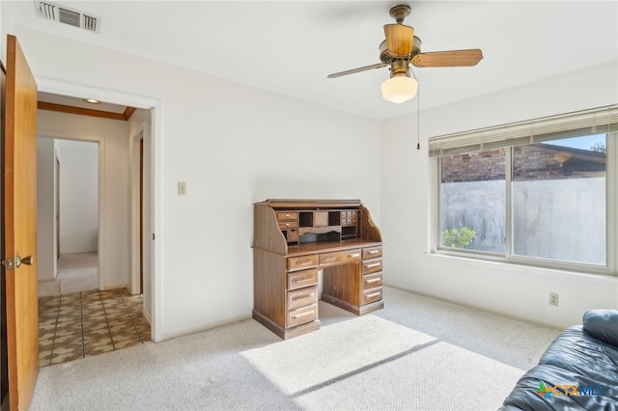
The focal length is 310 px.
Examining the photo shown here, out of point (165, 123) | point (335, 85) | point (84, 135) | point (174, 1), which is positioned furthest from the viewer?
point (84, 135)

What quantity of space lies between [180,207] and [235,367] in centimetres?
137

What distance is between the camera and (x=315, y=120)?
3650 mm

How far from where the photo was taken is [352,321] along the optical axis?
3.06 m

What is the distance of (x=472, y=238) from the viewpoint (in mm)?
3596

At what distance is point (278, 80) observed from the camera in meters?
2.98

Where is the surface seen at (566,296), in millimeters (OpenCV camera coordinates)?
(2335, 828, 2789)

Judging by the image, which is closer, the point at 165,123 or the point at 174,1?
the point at 174,1

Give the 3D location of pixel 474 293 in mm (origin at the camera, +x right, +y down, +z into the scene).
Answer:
(1835, 979, 3406)

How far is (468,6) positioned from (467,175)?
7.18 ft

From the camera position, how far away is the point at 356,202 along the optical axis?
3527 mm

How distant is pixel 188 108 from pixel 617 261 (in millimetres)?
3918

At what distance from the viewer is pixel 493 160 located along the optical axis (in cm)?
338

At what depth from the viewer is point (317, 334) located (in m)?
2.77

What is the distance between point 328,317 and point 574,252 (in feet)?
7.85

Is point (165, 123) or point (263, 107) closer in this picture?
point (165, 123)

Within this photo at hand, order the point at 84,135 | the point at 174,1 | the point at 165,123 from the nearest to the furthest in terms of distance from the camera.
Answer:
1. the point at 174,1
2. the point at 165,123
3. the point at 84,135

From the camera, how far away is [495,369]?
2.18 meters

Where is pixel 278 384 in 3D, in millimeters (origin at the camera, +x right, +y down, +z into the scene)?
(-199, 1173, 2014)

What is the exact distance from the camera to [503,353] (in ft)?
7.86

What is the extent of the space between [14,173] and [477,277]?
12.8 feet

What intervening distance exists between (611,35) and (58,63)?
388 centimetres

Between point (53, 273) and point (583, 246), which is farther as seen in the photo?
point (53, 273)
